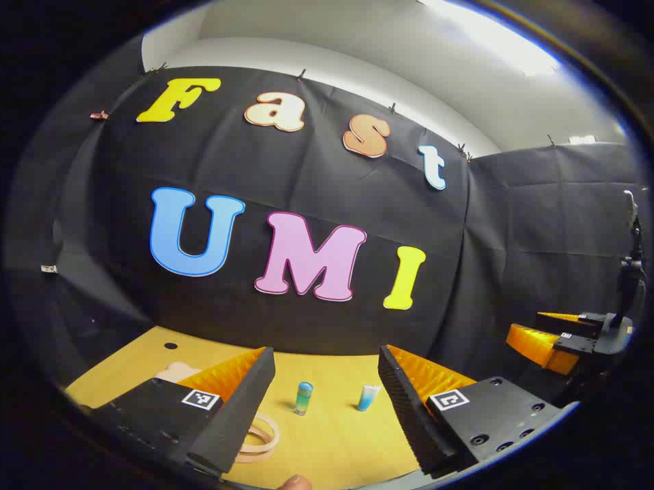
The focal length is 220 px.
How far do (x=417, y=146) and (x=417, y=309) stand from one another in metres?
0.860

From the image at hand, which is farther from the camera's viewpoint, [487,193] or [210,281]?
[487,193]

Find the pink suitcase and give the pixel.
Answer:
(178, 371)

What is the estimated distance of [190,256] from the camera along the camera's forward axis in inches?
25.04

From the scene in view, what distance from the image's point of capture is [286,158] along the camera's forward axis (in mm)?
722

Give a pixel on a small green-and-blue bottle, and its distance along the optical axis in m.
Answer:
[302, 398], 0.407 m

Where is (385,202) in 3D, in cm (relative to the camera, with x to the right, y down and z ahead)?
(23.2, -19.2, 84.0)

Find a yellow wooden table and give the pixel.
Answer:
[334, 442]

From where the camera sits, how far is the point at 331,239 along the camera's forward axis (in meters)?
0.781

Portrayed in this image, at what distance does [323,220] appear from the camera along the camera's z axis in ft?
2.540

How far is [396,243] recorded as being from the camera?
86.0 centimetres

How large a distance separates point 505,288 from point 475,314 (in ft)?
0.695

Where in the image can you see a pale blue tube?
(368, 398)

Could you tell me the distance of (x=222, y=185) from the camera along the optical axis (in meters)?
0.663

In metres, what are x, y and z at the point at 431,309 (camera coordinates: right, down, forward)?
(0.496, 0.346, 0.926)

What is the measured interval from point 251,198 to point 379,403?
886mm

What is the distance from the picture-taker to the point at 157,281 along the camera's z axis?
63.7 cm

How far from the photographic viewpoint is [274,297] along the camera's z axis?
2.444 ft

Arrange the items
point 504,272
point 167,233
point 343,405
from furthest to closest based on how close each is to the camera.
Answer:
point 504,272 > point 167,233 > point 343,405

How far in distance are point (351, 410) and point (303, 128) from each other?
1.109 m
